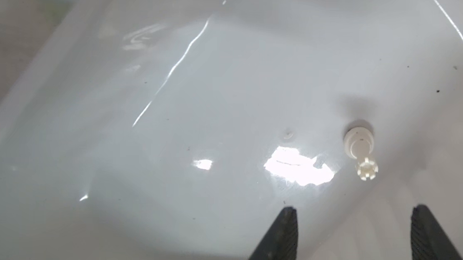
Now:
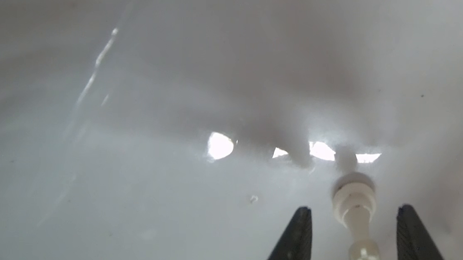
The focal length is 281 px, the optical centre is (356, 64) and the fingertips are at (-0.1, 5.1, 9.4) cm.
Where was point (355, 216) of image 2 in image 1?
[359, 146]
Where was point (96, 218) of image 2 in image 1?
[181, 134]
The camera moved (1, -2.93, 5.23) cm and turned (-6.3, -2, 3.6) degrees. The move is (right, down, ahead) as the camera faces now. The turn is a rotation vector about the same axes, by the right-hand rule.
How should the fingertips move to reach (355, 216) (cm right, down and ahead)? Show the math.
Same point in image 1: (359, 146)
Lens distortion: small
Corrected for the turn = (359, 146) rotated by (6.3, 2, -3.6) degrees = (373, 113)
Disparity in y = 113 - 216 = -103 px
Pixels from centre = 113 - 64 = 49 px
Depth = (focal length · move down - pixels from centre · move ahead) / disparity = (281 · (-2.93) - 49 · 5.23) / (-103) = (-823.33 - 256.27) / (-103) = -1079.6 / (-103) = 10.5 cm
Right of the camera ≈ 0.0 cm
Down from the camera ≈ 5.3 cm
From the fingertips = (right, down, depth) - fingertips = (0.0, 5.3, 10.5) - (-0.1, 5.1, 9.4) = (0.1, 0.2, 1.1) cm
Between the fingers? maybe
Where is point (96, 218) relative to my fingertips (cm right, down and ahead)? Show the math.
Same point in image 1: (181, 134)
Lens distortion: small
Corrected for the turn = (181, 134) rotated by (6.3, 2, -3.6) degrees = (202, 111)
Disparity in y = 111 - 218 = -107 px
Pixels from centre = 111 - 64 = 47 px
Depth = (focal length · move down - pixels from centre · move ahead) / disparity = (281 · (-2.93) - 47 · 5.23) / (-107) = (-823.33 - 245.81) / (-107) = -1069.14 / (-107) = 10.0 cm
Right of the camera ≈ -9.2 cm
Down from the camera ≈ 5.2 cm
From the fingertips = (right, down, depth) - fingertips = (-9.2, 5.2, 10.0) - (-0.1, 5.1, 9.4) = (-9.1, 0.1, 0.6) cm
Between the fingers? no
